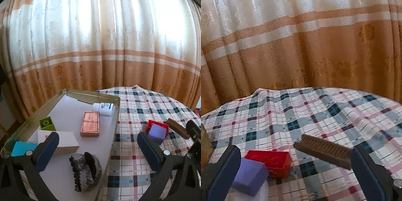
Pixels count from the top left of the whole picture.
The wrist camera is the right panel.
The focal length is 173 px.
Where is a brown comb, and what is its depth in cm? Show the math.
Location: (325, 152)
Edges: (321, 160), (328, 140)
Size in pixels = √((328 - 321)² + (160 - 140)²) = 21 px
Real size ≈ 2.8 cm
Depth = focal length · real size / size in pixels = 173 · 2.8 / 21 = 23.1 cm
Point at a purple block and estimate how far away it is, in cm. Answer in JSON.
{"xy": [249, 174], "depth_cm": 17.2}
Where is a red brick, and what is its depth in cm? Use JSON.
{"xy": [272, 160], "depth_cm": 21.5}
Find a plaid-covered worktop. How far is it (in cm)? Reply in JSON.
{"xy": [349, 115], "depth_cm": 28.4}
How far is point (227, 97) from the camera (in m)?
0.61
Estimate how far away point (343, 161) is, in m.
0.20
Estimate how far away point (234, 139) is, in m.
0.31
